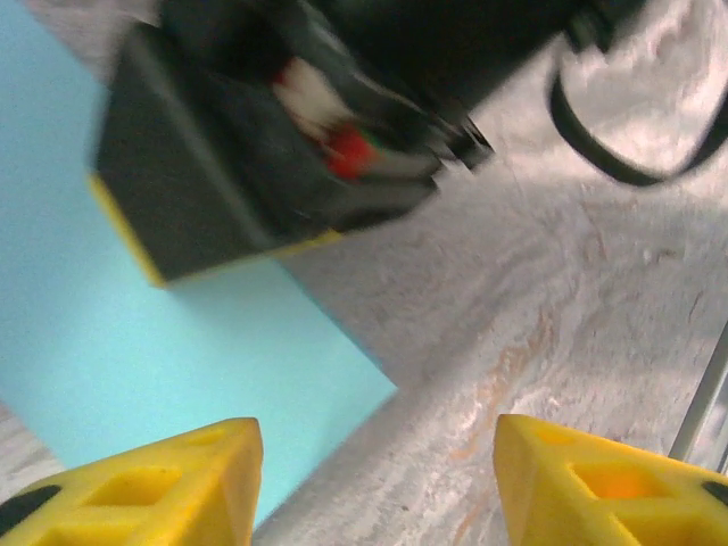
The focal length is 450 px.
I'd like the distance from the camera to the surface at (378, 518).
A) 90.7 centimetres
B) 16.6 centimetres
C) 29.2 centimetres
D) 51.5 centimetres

B)

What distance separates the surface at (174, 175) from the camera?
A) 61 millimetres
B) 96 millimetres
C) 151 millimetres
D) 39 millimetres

B)

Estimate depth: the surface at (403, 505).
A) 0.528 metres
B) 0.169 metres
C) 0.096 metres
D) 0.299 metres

B)

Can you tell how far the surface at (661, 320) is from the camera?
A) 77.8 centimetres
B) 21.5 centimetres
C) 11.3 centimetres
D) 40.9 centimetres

B)

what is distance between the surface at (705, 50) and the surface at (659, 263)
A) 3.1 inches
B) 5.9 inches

B)

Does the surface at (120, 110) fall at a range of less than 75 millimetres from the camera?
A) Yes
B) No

B)

